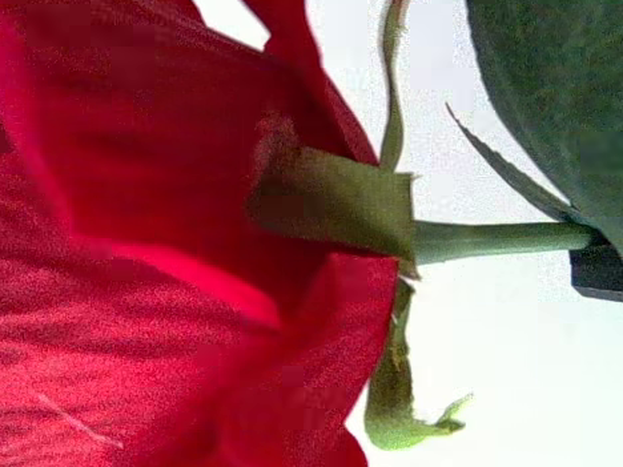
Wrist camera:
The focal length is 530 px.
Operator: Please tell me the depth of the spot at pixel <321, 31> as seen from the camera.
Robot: approximately 17.9 cm
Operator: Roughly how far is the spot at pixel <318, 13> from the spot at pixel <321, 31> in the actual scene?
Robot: approximately 0.6 cm
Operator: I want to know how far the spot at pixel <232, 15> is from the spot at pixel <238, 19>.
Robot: approximately 0.3 cm
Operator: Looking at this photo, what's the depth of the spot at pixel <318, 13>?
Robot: approximately 17.8 cm
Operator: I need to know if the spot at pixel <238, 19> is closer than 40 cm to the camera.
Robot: yep
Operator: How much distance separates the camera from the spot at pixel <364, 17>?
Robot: approximately 17.8 cm
